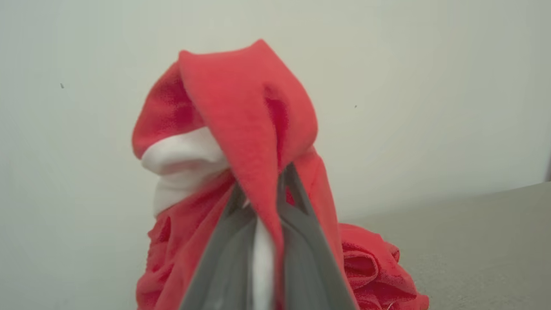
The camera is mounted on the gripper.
> Which object has the greater depth, point x=0, y=0 or point x=370, y=299?
Point x=0, y=0.
> Is the gap between the camera and point x=528, y=233 smaller than 0.3 m? Write 1 for yes and 0 for no.
0
> If I'm looking through this camera, how far away is point x=384, y=20? Measure in m. Round it.
Approx. 0.62 m.
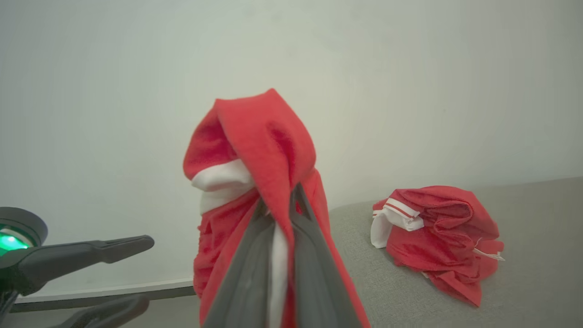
> Which object has the greater depth, point x=526, y=39 or point x=107, y=278?
Point x=107, y=278.
> Is the gap between the camera and point x=465, y=170 smaller than 2 m? Write 1 for yes and 0 for no.
1
> If I'm looking through this camera, how far away is point x=158, y=273? Measure in m. Round it.
Approx. 0.69 m.
